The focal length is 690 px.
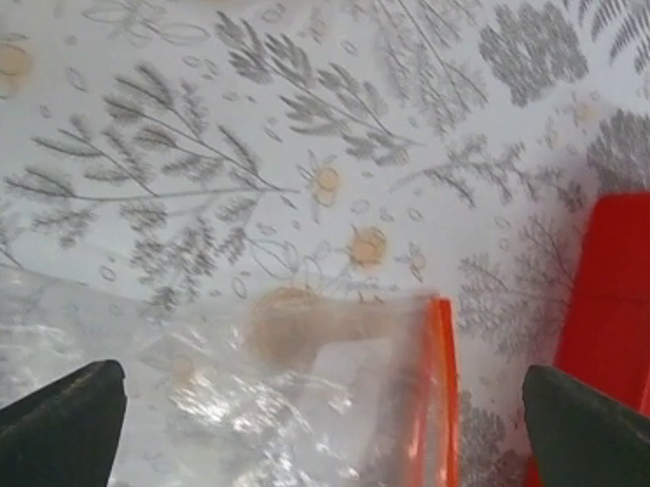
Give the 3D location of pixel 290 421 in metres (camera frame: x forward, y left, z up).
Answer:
(0.316, 0.016, -0.083)

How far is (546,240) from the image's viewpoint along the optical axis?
38.0cm

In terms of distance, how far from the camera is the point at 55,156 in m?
0.27

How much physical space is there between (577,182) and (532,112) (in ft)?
0.17

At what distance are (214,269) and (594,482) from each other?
213mm

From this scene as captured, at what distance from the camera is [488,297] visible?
0.36 m

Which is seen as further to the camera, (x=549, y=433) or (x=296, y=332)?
(x=296, y=332)

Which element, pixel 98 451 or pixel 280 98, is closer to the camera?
pixel 98 451

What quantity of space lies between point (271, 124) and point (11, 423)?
0.22 m

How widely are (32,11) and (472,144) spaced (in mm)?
210

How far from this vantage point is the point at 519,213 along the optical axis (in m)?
0.37

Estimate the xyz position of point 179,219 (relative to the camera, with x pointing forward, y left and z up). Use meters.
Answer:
(0.290, 0.061, 0.010)

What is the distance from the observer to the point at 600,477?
0.345 feet

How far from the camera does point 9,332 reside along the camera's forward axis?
262 millimetres

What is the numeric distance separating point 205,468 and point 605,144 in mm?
283

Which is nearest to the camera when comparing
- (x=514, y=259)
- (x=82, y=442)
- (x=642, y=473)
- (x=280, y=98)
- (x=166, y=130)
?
(x=642, y=473)

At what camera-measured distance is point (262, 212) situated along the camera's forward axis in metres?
0.31

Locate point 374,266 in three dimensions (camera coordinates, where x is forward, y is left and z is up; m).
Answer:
(0.333, -0.024, -0.011)

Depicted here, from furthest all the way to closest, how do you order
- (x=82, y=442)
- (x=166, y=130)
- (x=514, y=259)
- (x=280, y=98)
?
(x=514, y=259) > (x=280, y=98) > (x=166, y=130) > (x=82, y=442)

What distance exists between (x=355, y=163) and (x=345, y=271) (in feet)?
0.17

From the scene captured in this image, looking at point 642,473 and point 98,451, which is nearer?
point 642,473

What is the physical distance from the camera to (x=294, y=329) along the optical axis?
12.40 inches

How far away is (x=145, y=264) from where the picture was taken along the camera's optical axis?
0.933 ft
